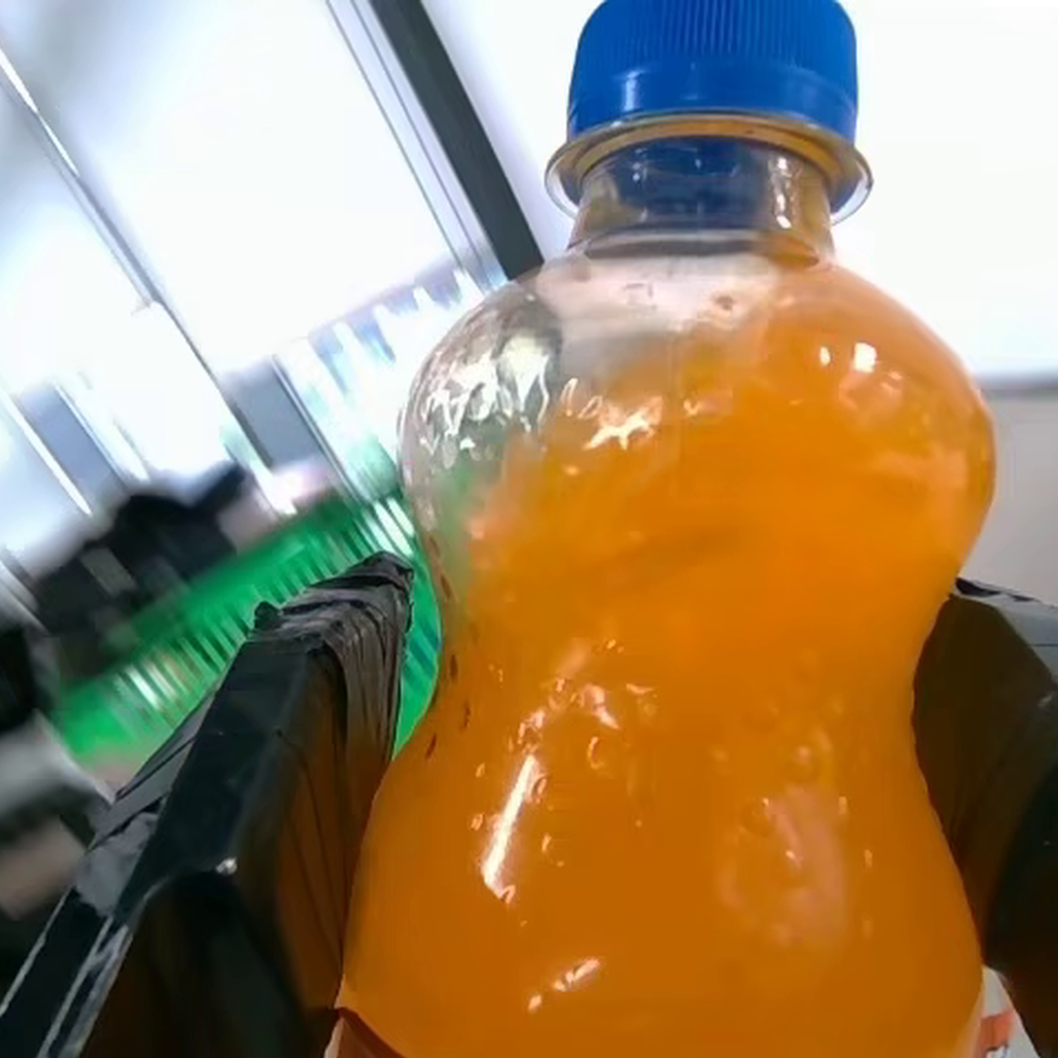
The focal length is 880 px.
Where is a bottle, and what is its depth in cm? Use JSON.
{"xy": [700, 465], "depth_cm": 6.8}
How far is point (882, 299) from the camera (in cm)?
7.7
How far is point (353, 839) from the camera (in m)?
0.074
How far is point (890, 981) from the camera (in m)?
0.070
